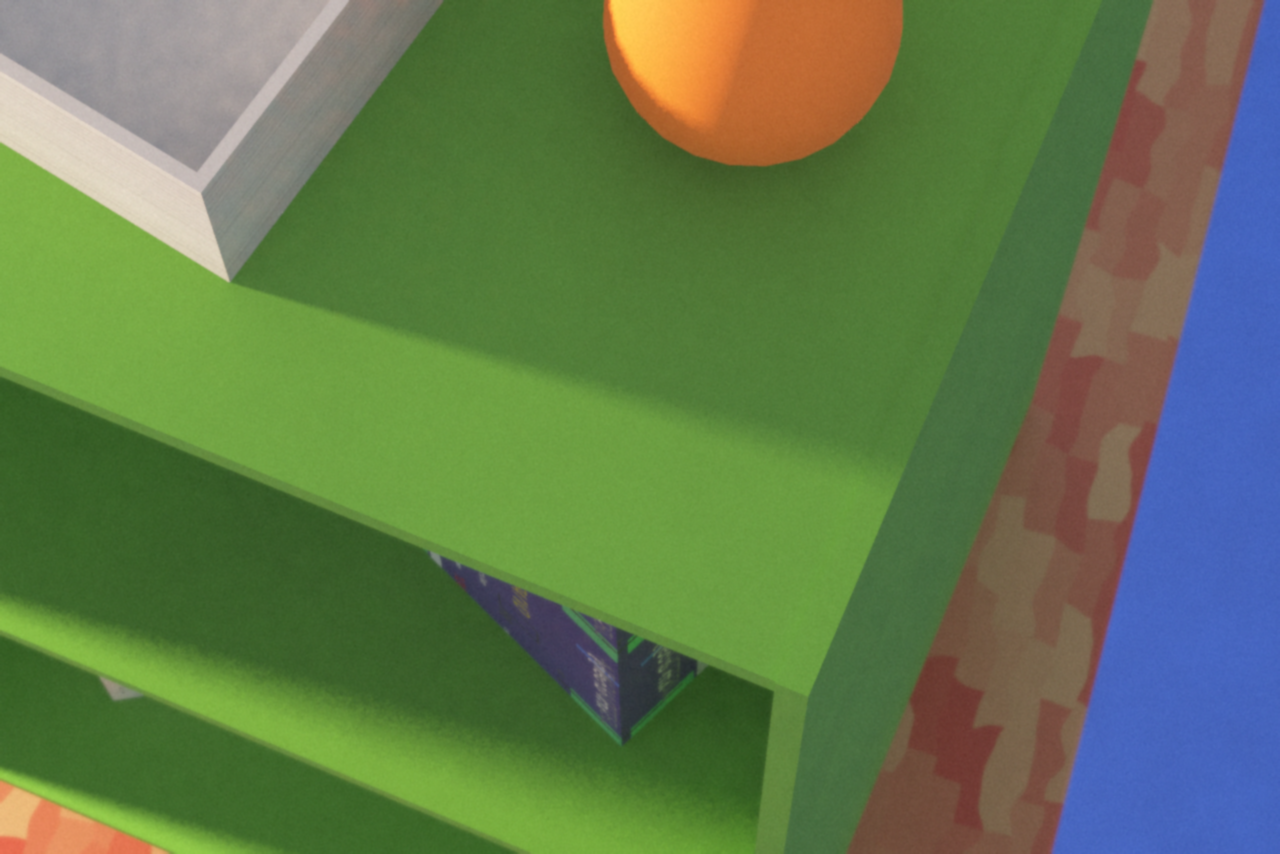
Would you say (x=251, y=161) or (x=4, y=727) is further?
(x=4, y=727)

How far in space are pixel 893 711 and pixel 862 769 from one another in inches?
2.61

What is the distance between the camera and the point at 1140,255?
123.2cm

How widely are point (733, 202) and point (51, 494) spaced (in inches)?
12.84

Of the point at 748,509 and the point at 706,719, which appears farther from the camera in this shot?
the point at 706,719

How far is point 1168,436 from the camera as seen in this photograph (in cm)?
198.7

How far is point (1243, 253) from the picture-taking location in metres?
2.032

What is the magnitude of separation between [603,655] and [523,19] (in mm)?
203

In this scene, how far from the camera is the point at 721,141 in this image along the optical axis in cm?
63.2

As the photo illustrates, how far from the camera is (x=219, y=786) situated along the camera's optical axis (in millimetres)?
1150

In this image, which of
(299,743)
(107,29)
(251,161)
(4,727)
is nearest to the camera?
(251,161)

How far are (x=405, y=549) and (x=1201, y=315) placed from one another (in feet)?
3.920

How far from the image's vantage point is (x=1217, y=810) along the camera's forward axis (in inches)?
74.78

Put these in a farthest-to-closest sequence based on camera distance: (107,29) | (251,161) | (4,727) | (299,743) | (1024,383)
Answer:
(4,727)
(1024,383)
(299,743)
(107,29)
(251,161)

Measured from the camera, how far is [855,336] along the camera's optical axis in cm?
65.0

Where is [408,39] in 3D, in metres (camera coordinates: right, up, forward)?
(-0.050, 0.084, 0.673)

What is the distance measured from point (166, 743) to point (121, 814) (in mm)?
31

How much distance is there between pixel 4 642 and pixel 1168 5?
0.532 metres

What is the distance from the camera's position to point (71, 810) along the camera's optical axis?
1152 millimetres

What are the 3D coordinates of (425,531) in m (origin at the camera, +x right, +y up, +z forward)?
(-0.044, -0.021, 0.636)

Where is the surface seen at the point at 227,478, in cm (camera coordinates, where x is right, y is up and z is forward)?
(-12.2, -1.5, 91.7)

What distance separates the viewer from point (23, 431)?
3.026 ft
